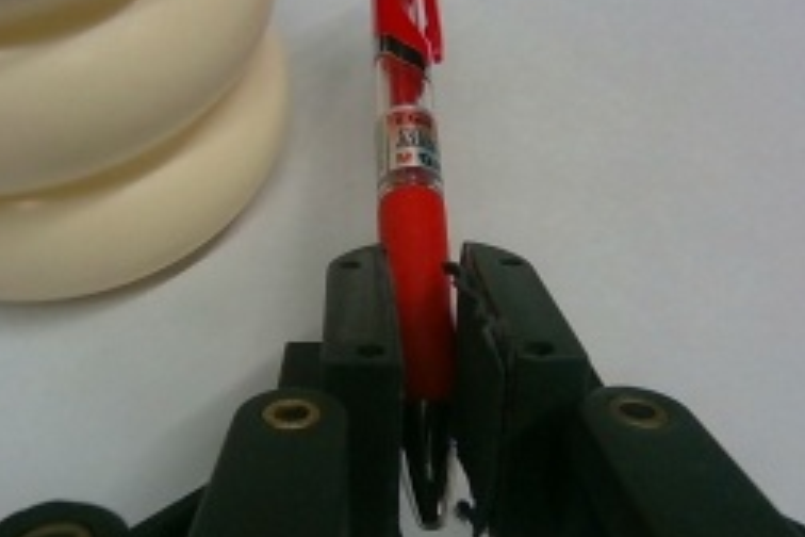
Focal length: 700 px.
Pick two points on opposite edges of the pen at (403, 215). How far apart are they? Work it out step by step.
True span ≈ 1.0 cm
Endpoints: (378, 217), (445, 214)
Span in the image = √((445 - 378)² + (217 - 214)²) = 67 px
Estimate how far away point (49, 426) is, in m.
0.14
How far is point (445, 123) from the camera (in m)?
0.18
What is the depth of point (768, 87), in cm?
19.2
